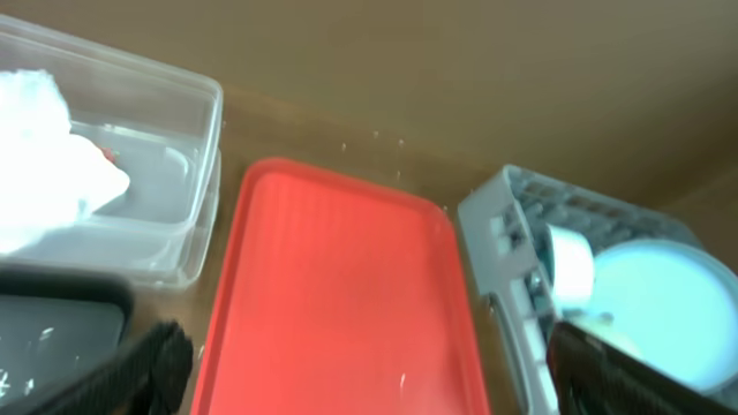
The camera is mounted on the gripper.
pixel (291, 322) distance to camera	37.1cm
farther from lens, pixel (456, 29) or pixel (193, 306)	Pixel (456, 29)
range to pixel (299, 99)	53.9cm
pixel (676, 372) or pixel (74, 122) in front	Pixel (74, 122)
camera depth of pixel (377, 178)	52.8cm
